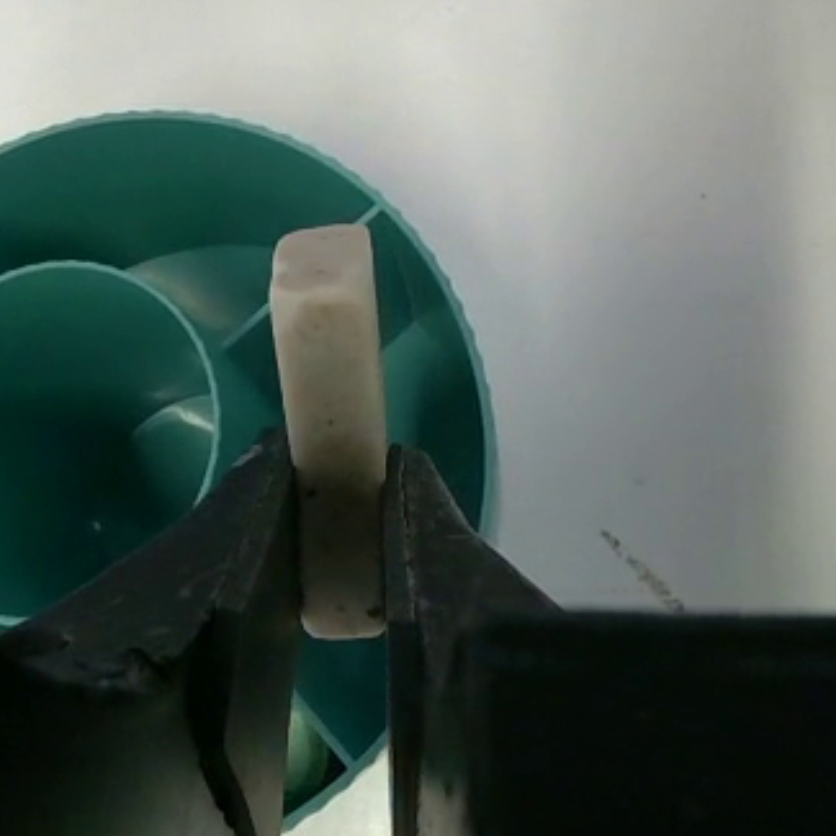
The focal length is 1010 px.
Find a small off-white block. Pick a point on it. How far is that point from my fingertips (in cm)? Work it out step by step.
Where the fingertips would meet: at (344, 464), depth ~ 14.9 cm
Small off-white block: at (325, 315), depth ~ 11.9 cm
Ahead = object depth - fingertip depth = 11.9 - 14.9 = -3.0 cm
Right of the fingertips ~ -0.1 cm
Down from the fingertips ~ -2.1 cm
Distance = sqrt(ahead**2 + right**2 + down**2) = sqrt((-3.0)**2 + (-0.1)**2 + (-2.1)**2) = 3.7 cm
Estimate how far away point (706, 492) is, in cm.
26.6
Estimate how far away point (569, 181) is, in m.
0.297
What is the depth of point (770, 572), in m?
0.259
